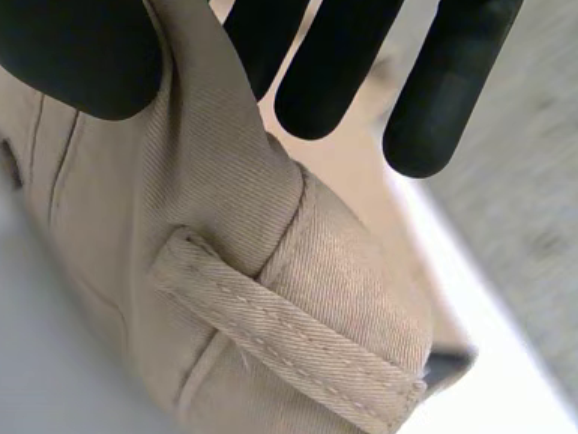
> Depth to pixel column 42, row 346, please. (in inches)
6.9 in
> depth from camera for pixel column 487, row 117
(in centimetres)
62.0 cm
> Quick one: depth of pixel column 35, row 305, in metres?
0.182 m
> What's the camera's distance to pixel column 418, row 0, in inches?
25.4 in
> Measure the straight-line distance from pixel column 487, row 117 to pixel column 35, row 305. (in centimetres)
53.7 cm
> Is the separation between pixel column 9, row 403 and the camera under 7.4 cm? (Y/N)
N
